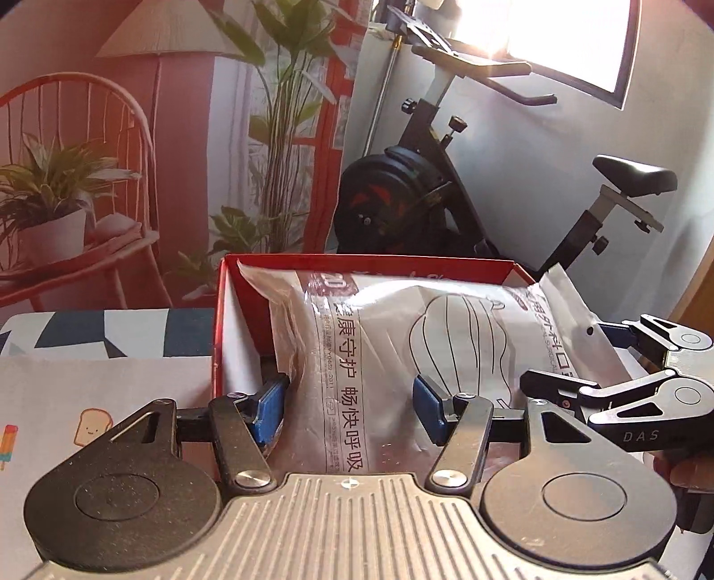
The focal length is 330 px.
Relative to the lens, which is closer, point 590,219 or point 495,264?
point 495,264

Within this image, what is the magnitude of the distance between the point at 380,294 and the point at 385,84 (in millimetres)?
1346

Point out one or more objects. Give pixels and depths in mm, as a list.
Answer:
- exercise bike (446, 188): 938 mm
- open red box (219, 321): 202 mm
- patterned cloth (89, 402): 248 mm
- white mask pack (402, 357): 167 mm

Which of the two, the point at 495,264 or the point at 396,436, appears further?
the point at 495,264

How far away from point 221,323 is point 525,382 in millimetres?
195

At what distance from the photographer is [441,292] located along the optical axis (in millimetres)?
197

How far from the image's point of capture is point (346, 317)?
0.170m

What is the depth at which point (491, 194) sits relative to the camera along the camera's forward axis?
1107 millimetres

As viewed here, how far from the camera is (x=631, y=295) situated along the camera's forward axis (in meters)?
0.846

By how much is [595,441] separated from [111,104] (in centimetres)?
66.3

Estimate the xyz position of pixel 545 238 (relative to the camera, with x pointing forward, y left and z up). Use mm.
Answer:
(997, -667, 214)

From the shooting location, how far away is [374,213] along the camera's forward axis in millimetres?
1148

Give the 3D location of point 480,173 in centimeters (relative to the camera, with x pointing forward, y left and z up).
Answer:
(111.5, -48.1, 47.4)

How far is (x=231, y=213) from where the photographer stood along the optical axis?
0.696 m

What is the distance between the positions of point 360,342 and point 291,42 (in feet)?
2.255

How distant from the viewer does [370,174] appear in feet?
3.624

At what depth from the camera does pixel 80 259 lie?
0.470 m

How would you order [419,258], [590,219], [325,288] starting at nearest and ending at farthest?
[325,288] < [419,258] < [590,219]
